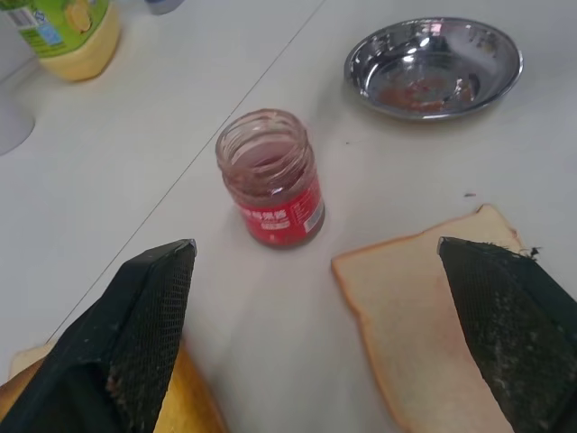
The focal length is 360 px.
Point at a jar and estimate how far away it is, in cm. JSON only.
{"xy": [265, 158], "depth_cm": 20.5}
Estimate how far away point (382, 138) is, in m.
0.294
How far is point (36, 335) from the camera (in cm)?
25.9
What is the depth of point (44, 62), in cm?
44.3
